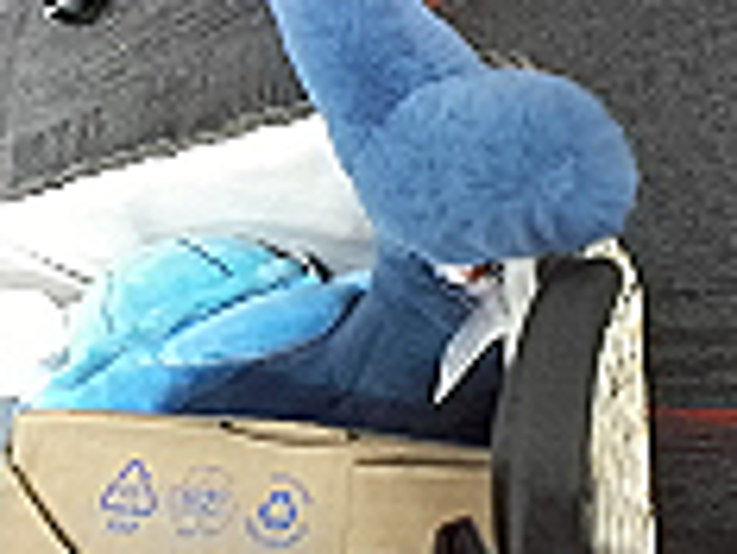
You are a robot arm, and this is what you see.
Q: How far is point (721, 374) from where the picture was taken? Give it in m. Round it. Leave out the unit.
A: 0.28
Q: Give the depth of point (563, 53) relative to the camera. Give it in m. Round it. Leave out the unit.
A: 0.37
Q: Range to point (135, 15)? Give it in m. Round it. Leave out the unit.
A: 0.71
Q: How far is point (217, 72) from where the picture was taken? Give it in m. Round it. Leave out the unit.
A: 0.59
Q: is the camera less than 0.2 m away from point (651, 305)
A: Nope
